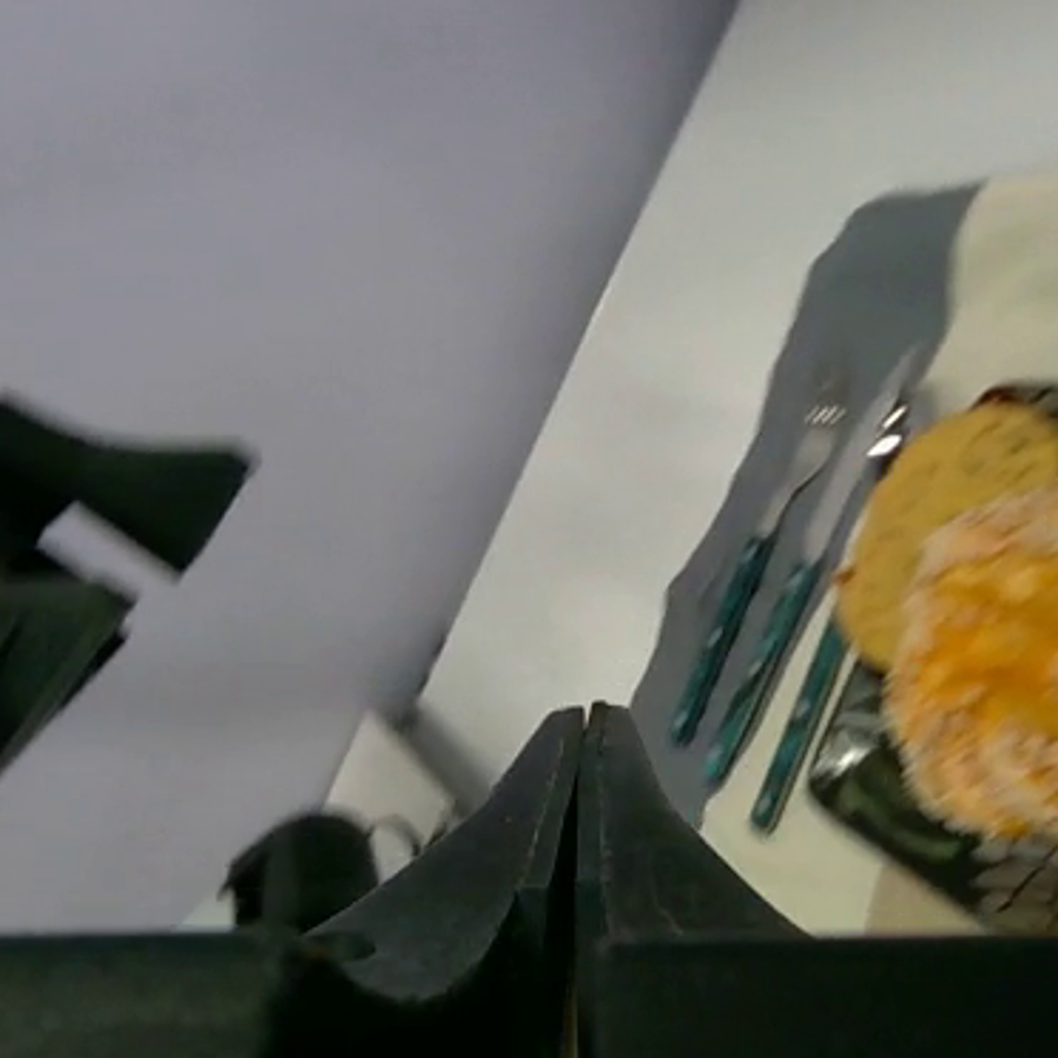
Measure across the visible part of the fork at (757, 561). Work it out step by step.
Physical size ≈ 20.7 cm
Opposite edges: (675, 743), (843, 373)
Apparent size = √((843 − 675)² + (743 − 373)²) = 406 px
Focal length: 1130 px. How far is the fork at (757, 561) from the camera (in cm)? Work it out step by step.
Distance from the camera = focal length × physical size / apparent size = 1130 × 20.7 / 406 = 57.6 cm
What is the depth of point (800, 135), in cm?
69.3
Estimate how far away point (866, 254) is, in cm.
58.0
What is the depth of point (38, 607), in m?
0.346
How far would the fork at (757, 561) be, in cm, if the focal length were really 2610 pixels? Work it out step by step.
Distance from the camera = focal length × physical size / apparent size = 2610 × 20.7 / 406 = 133.1 cm
